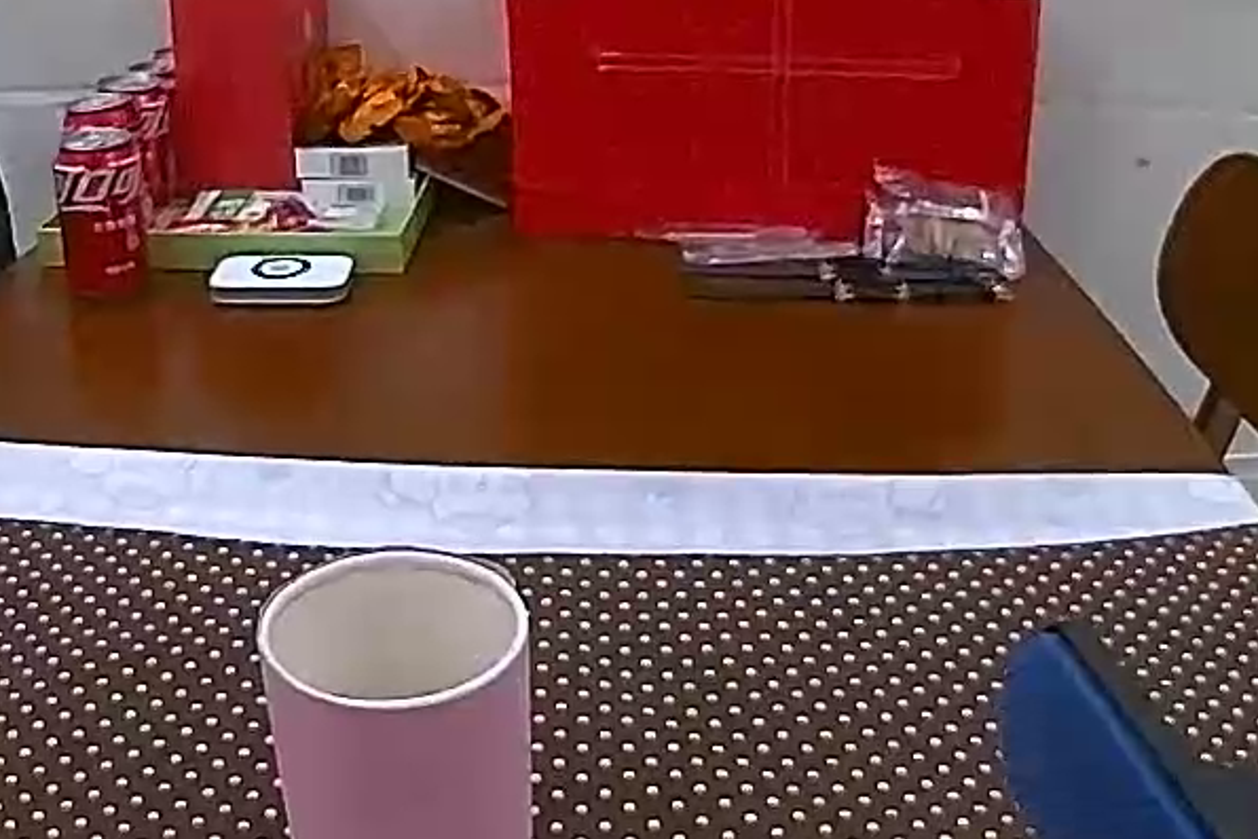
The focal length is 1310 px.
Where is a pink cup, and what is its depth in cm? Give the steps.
Location: (398, 778)
Edge pixels: (273, 751), (531, 751)
Size in the image = 531 - 273 = 258 px
Actual size: about 7.6 cm
Distance = focal length * actual size / size in the image = 1310 * 7.6 / 258 = 38.6 cm
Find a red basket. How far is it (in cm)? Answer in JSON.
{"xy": [774, 70], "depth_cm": 94.2}
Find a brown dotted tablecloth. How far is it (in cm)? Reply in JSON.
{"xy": [785, 768], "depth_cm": 45.2}
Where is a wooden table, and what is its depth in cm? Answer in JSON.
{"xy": [531, 377], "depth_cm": 78.0}
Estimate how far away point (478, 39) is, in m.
1.166
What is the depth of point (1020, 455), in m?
0.667
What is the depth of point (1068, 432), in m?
0.686
